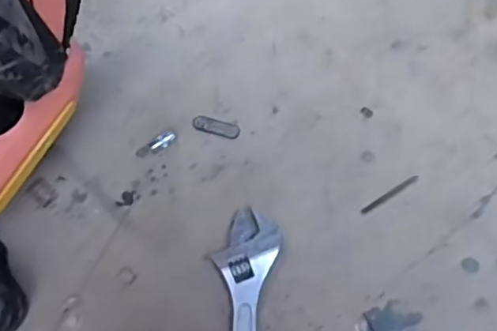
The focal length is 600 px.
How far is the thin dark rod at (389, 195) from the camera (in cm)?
83.8
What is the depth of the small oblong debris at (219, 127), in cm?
89.3
